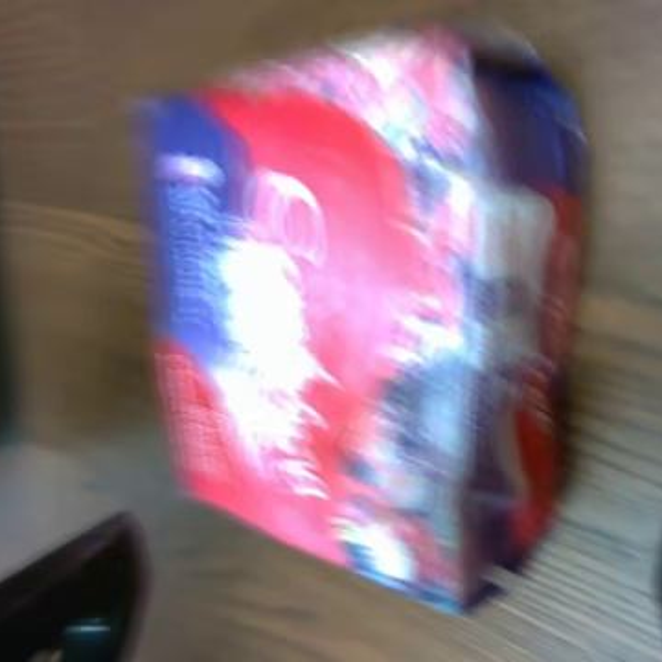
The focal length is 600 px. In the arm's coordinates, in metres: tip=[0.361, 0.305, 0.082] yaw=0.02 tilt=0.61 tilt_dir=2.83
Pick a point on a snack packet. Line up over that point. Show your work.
Snack packet: at (365, 171)
Where the gripper would land: (522, 439)
Error right in the picture ≈ -0.031 m
Error up in the picture ≈ 0.059 m
Picture right, in the arm's axes = (cos(yaw), sin(yaw)) = (cos(0.02), sin(0.02)) = (1.000, 0.020)
Picture up, in the arm's axes = (-sin(yaw), cos(yaw)) = (-0.020, 1.000)
Move = error right × picture right + error up × picture up = -0.031 × (1.000, 0.020) + 0.059 × (-0.020, 1.000) = (-0.032, 0.058) m
Goal = tip + move = (0.361, 0.305) + (-0.032, 0.058) = (0.329, 0.363) m
Distance to move = √((-0.032)² + 0.058²) = 0.066 m
Lined up to begin with (within 0.02 m)? 0.066 ≥ 0.02, so no
